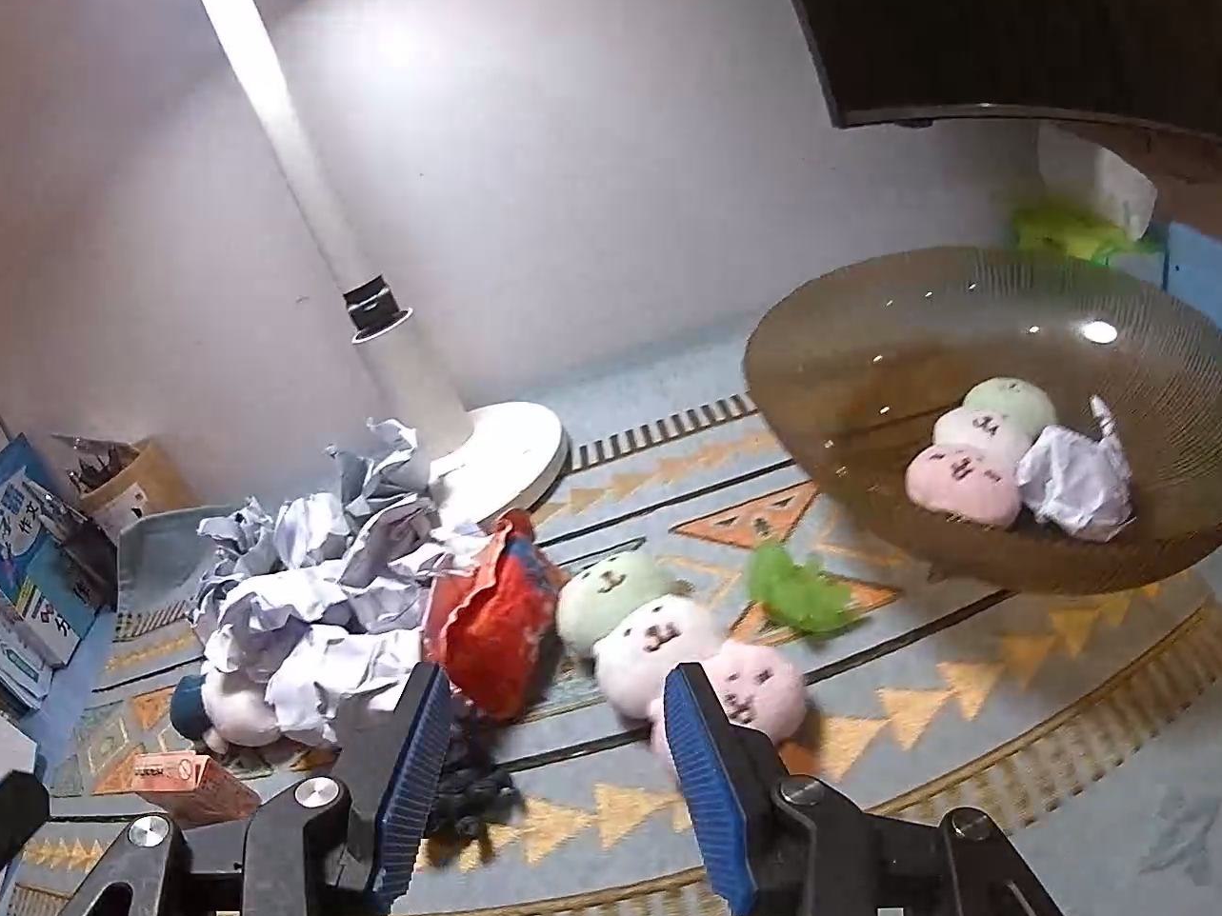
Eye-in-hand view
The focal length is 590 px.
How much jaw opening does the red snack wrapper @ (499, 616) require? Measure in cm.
I'd put it at 5.1 cm.
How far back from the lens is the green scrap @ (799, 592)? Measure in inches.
It's 8.3 in away.
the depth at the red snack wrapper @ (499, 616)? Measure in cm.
Roughly 22.7 cm from the viewpoint.
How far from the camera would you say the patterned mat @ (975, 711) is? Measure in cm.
It's about 15.6 cm away.
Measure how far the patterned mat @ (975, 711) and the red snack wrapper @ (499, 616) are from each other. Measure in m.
Just about 0.182 m.
